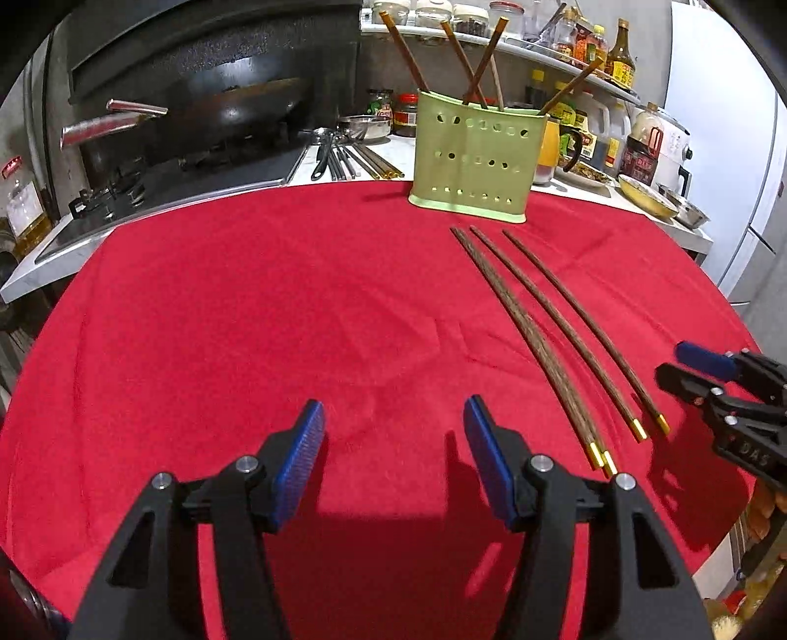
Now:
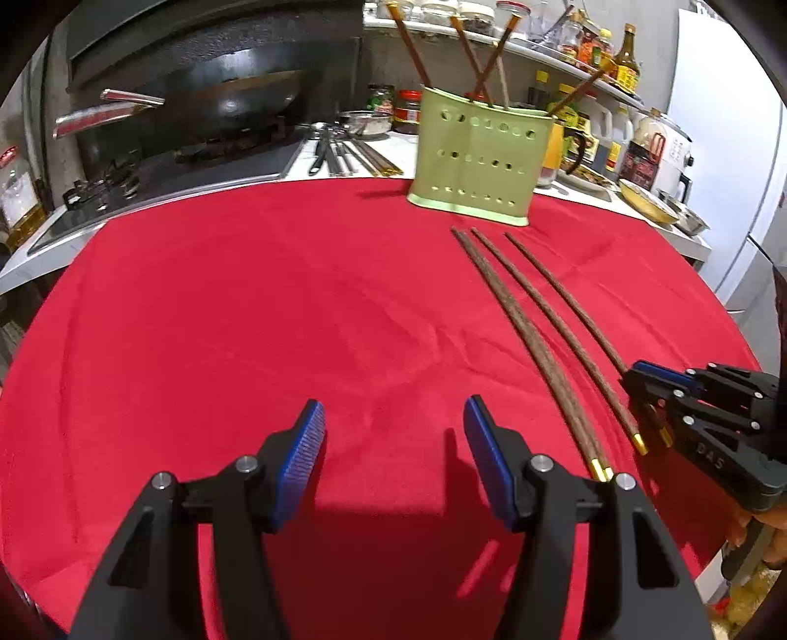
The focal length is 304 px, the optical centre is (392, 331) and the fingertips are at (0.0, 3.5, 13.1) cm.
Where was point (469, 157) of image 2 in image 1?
[466, 158]
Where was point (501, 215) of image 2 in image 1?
[499, 213]
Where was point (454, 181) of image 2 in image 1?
[452, 182]
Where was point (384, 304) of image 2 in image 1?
[385, 300]
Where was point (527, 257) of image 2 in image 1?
[524, 252]
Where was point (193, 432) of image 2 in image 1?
[198, 428]
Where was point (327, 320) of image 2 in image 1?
[330, 318]
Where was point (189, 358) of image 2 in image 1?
[196, 356]
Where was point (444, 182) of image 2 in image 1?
[443, 182]
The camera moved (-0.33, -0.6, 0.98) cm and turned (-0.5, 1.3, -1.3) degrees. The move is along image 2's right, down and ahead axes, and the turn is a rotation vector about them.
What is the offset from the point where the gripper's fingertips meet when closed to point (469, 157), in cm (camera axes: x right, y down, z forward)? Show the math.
Match in image 1: (466, 158)
Lens distortion: too large to triangulate
Depth by eye ≈ 26.7 cm
Right of the camera ≈ 7.8 cm
Down from the camera ≈ -17.8 cm
Offset = (right, down, depth) - fingertips = (7.8, -17.8, 26.7) - (0.0, 3.5, 13.1) = (7.8, -21.3, 13.6) cm
Between the fingers? no
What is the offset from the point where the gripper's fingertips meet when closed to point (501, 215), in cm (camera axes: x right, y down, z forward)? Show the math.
Match in image 1: (499, 213)
Lens distortion: too large to triangulate
Depth by eye ≈ 30.5 cm
Right of the camera ≈ 12.1 cm
Down from the camera ≈ -12.9 cm
Offset = (right, down, depth) - fingertips = (12.1, -12.9, 30.5) - (0.0, 3.5, 13.1) = (12.1, -16.4, 17.4) cm
Between the fingers? no
